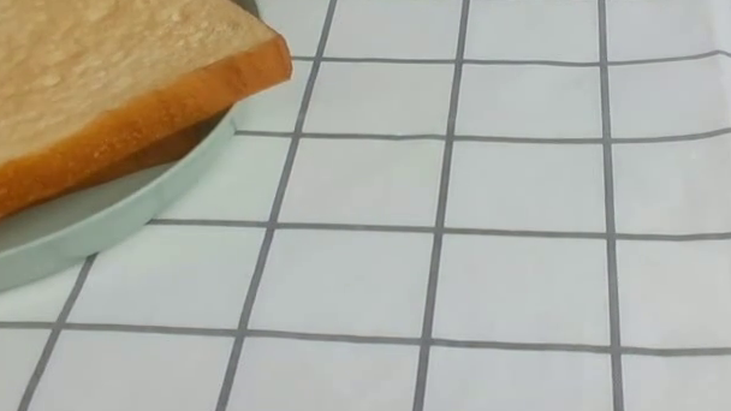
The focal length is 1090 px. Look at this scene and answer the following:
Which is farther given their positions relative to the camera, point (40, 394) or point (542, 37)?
point (542, 37)

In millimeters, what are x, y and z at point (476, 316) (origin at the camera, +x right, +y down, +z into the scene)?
(28, 28, 277)

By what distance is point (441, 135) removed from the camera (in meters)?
0.331

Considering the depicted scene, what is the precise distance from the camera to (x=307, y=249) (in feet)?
0.995

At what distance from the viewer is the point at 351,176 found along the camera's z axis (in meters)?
0.323

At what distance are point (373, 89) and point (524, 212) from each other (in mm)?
76

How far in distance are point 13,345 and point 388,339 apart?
9.8 cm

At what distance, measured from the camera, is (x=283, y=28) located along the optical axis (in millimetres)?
382

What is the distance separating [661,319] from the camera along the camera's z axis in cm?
26.8

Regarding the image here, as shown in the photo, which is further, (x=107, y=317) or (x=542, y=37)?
(x=542, y=37)

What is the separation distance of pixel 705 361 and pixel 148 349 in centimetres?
13.9

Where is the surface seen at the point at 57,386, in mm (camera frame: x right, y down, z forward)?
(-77, 45, 279)

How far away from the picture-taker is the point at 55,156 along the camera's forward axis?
11.55 inches

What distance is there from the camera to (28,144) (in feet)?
0.953

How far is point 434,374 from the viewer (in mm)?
266
